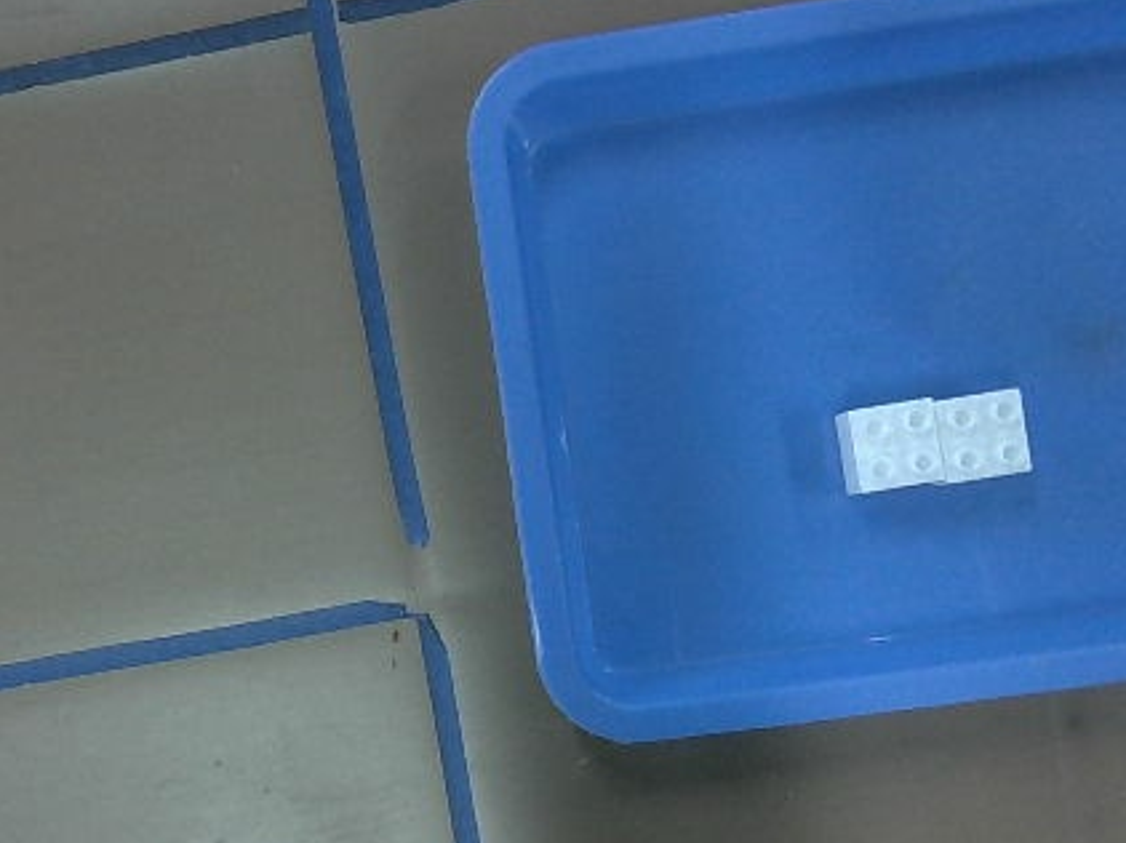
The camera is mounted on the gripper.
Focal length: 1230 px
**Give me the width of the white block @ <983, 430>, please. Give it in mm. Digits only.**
31

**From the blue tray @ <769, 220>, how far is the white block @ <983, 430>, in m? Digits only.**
0.117

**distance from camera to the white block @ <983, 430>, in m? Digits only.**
0.470

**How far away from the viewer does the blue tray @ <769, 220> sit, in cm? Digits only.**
49.2

